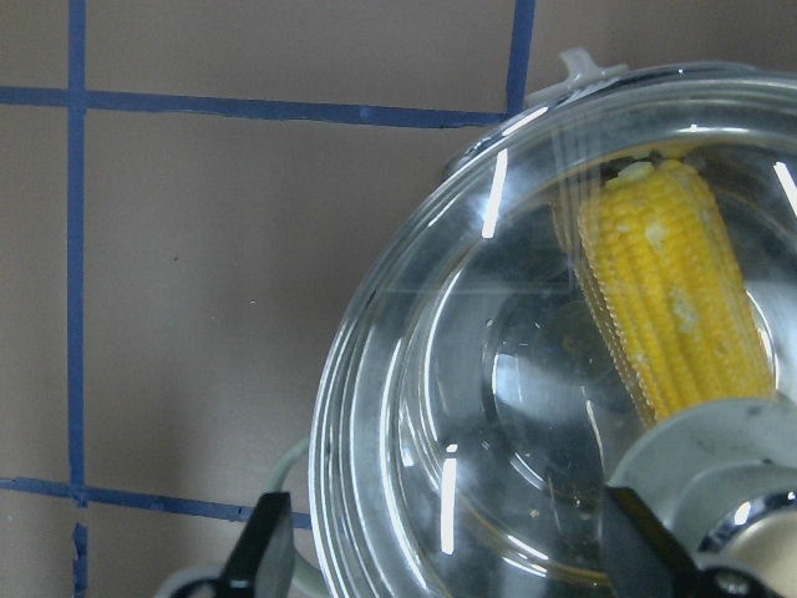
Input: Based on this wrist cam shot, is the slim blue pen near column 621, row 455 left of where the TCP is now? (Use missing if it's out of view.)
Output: missing
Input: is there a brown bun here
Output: Nope.
